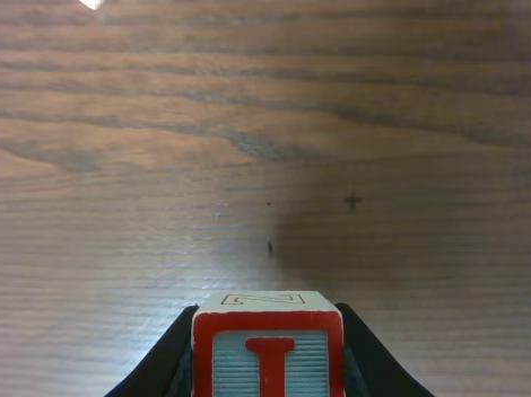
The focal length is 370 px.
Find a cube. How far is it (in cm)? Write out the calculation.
Location: (267, 333)
Opposite edges: (192, 348), (342, 348)
Size in the image = 342 - 192 = 150 px
Real size ≈ 3.0 cm
Distance = focal length · real size / size in the image = 370 · 3.0 / 150 = 7.4 cm
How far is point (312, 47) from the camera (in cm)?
15.4
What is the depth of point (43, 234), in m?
0.162
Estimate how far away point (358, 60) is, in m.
0.151
